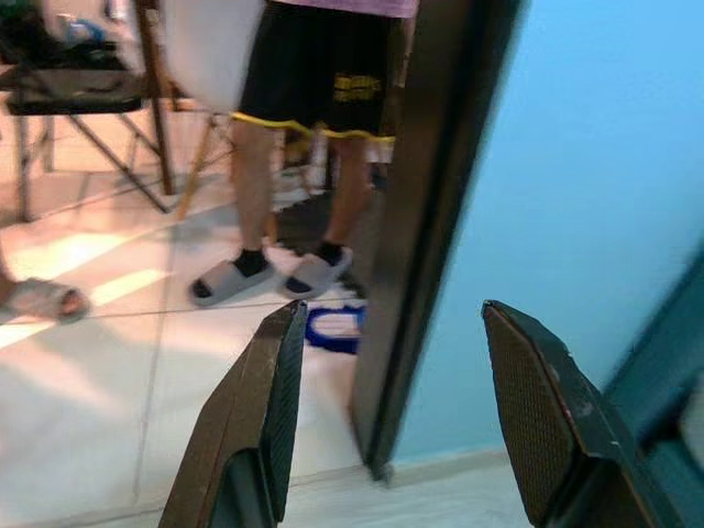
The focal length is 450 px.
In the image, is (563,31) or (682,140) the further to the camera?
(682,140)

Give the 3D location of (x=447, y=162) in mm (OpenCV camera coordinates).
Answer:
(103, -106, 498)

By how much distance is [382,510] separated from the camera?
82.3 cm

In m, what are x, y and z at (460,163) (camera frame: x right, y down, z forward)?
(0.113, -0.101, 0.481)

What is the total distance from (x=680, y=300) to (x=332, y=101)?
2.392 ft

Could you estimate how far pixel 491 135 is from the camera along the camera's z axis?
452 millimetres

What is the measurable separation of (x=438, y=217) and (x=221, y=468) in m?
0.492

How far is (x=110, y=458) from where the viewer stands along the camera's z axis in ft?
2.737

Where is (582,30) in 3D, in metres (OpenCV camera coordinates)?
(0.202, -0.201, 0.398)

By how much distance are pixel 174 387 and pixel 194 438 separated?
3.261ft

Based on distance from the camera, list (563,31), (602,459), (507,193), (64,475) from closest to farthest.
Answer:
(602,459), (563,31), (507,193), (64,475)

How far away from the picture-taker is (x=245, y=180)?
1.056 metres

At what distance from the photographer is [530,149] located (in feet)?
1.536

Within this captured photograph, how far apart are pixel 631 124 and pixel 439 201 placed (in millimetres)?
215

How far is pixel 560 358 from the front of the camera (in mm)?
82

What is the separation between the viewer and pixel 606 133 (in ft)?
1.562

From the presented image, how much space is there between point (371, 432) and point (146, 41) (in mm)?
1220

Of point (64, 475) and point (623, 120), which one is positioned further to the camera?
point (64, 475)

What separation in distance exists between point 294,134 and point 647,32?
0.913 metres

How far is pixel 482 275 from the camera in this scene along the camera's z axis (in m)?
0.572

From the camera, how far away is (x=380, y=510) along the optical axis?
82.2 cm

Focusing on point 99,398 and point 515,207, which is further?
point 99,398

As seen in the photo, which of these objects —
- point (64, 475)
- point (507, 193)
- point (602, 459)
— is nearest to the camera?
point (602, 459)
